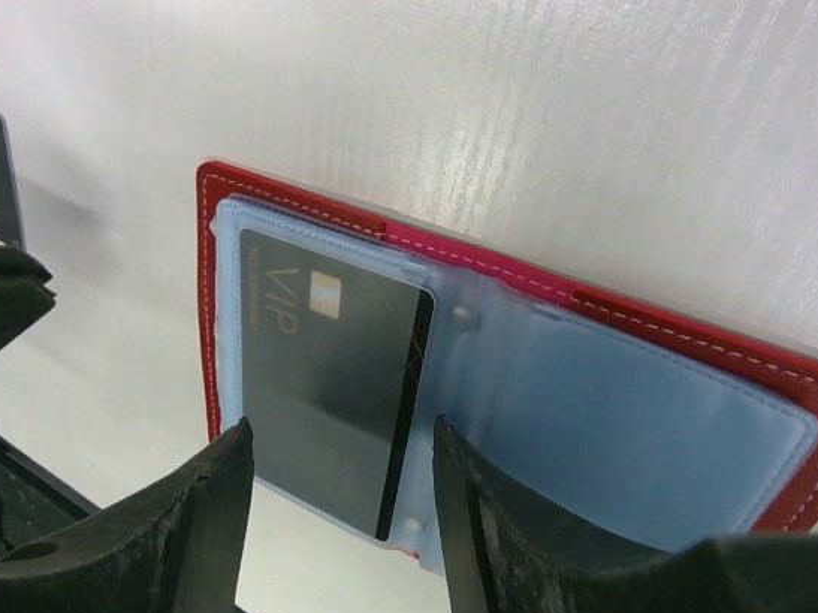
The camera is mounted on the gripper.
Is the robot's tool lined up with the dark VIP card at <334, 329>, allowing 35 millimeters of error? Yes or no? yes
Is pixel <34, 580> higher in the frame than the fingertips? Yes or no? no
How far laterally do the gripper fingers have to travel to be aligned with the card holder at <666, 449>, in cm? right 6.7 centimeters
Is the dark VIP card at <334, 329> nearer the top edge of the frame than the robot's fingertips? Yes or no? yes
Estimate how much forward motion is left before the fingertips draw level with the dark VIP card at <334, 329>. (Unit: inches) 0.9 inches
